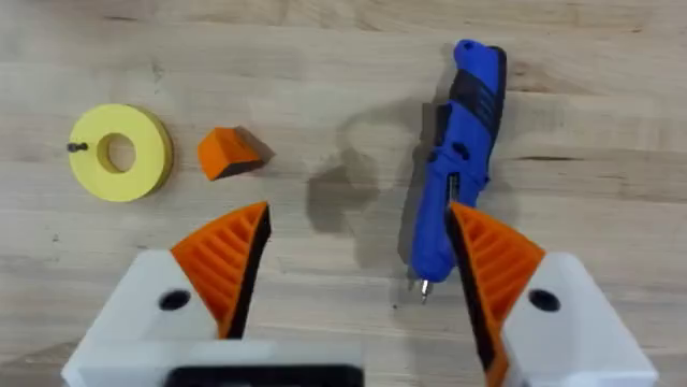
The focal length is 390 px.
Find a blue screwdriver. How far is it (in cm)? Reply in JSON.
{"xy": [456, 161], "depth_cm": 32.2}
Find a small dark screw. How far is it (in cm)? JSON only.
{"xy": [78, 147], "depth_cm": 34.7}
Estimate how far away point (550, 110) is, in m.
0.354
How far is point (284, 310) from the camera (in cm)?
38.6
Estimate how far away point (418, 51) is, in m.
0.350
